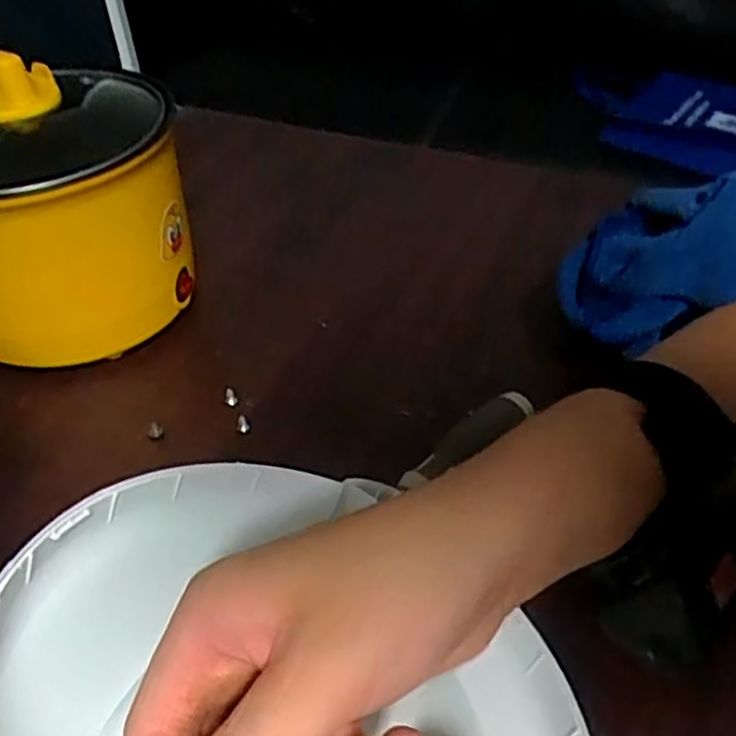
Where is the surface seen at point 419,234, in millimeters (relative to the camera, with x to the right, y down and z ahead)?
(40, -102, 583)

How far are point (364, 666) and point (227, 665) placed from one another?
0.132 ft

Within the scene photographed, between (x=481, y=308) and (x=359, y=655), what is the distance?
0.42 metres

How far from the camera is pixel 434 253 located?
1.879ft

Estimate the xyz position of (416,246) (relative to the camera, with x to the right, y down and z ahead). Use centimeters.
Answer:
(3.6, -9.2, 57.6)

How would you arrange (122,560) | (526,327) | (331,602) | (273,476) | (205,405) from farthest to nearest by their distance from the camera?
(526,327) → (205,405) → (273,476) → (122,560) → (331,602)

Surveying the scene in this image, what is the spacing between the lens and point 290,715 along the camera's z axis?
0.546ft

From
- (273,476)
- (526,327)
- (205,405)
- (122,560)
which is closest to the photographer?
(122,560)

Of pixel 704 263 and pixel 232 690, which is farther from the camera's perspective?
pixel 704 263

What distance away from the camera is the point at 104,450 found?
416mm

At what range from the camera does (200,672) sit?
7.36 inches

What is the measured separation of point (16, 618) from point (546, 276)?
1.436 feet

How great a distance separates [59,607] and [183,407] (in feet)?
0.60

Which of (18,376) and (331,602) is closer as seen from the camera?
(331,602)

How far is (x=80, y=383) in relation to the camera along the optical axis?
444 mm

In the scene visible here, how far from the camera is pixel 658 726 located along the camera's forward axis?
28.1 cm

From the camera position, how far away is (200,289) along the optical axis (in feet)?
1.66

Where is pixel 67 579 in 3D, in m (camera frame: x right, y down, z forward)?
(-0.109, 0.077, 0.260)

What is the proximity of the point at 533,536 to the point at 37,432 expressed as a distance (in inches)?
12.97

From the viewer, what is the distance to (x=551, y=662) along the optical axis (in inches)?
11.23

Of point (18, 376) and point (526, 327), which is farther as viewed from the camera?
point (526, 327)

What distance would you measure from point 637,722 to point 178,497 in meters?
0.20

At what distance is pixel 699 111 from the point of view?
1368 millimetres
